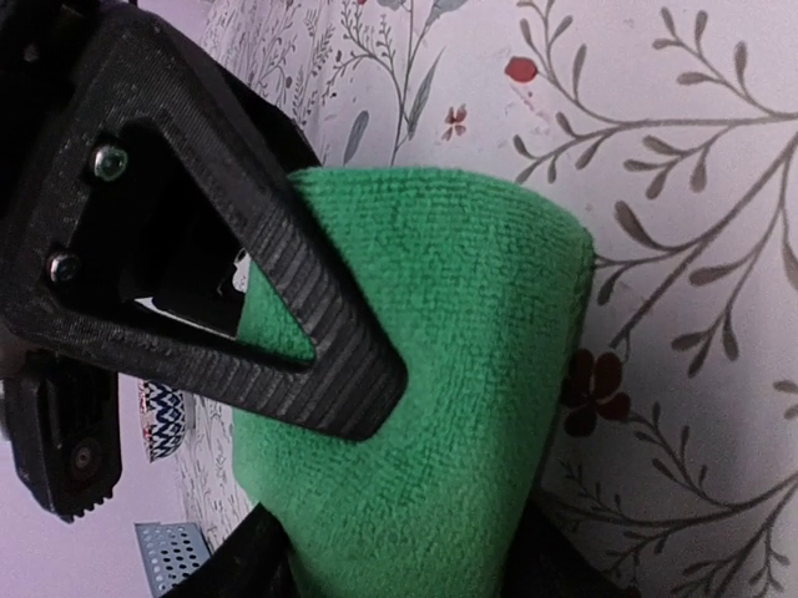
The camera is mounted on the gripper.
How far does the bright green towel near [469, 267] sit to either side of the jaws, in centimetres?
1.1 cm right.
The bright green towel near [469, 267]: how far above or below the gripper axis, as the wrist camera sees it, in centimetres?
6.4 cm up.
